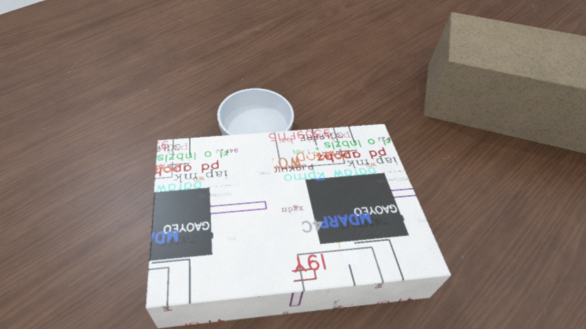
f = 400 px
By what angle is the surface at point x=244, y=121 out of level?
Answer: 0 deg.
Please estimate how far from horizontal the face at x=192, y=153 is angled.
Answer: 0 deg.
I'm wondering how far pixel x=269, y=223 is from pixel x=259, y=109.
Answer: 14.7 centimetres.
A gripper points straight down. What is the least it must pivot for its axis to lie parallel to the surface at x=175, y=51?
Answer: 90 deg.
